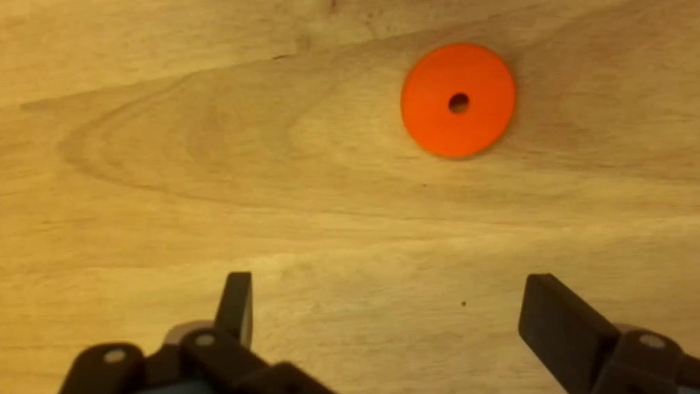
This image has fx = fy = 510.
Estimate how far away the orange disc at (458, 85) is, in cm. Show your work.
Real size: about 3.7 cm
Edges: (458, 43), (458, 157)
Size in pixels = 157 - 43 = 114 px
Distance from the camera = focal length * real size / size in pixels = 510 * 3.7 / 114 = 16.6 cm
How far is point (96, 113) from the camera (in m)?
0.201
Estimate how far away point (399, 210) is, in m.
0.195
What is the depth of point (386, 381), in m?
0.222
